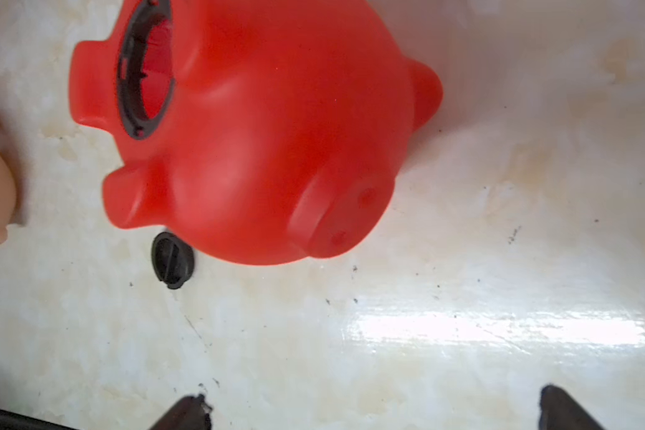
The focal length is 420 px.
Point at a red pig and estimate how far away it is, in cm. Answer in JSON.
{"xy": [260, 98], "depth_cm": 11.0}
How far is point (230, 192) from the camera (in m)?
0.118
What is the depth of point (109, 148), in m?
0.305
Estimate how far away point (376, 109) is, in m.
0.127
